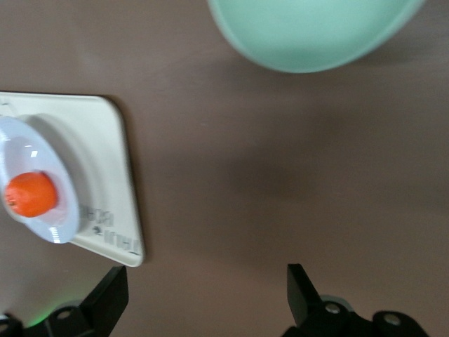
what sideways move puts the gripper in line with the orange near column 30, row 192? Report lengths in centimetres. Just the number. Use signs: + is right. -30.0
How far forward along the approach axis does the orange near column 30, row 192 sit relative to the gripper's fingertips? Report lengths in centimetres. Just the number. 27.0
